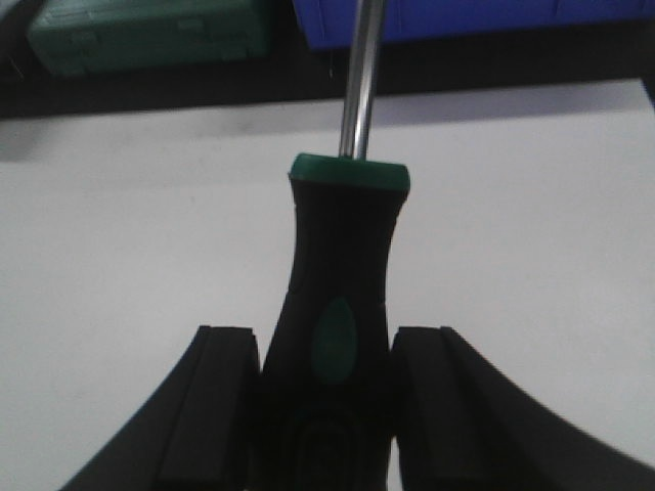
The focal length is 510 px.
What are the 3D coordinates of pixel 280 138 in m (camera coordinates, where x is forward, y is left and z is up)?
(0.667, 0.060, 0.118)

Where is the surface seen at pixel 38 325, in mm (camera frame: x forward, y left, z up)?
(530, 299, -102)

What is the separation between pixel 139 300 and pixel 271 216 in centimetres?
16.7

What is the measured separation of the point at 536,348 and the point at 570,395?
0.044 meters

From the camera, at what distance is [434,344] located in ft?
0.323

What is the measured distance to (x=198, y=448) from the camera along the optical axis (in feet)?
0.236

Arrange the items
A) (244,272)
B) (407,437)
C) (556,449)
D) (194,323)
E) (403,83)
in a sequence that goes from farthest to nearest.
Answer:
(403,83) → (244,272) → (194,323) → (407,437) → (556,449)

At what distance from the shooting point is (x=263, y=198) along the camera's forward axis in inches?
23.63

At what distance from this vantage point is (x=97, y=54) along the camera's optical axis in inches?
28.59

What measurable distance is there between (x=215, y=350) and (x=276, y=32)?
0.712 m

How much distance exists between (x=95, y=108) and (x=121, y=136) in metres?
0.084

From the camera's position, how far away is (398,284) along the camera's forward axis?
0.495 m

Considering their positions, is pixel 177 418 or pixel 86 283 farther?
pixel 86 283

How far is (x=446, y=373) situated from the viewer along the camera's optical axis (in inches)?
3.60

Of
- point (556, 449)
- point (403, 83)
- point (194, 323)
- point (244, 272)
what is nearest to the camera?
point (556, 449)

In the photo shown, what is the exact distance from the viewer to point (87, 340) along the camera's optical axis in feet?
1.671

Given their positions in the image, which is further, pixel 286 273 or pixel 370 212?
pixel 286 273

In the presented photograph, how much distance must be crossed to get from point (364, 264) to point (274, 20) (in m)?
0.705

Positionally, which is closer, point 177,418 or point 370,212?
point 177,418

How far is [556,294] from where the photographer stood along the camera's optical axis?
1.516ft

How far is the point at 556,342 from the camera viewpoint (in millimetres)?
434

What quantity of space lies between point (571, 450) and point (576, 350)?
40.6cm

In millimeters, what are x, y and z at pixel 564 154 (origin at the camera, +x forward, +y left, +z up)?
(570, -266, 81)
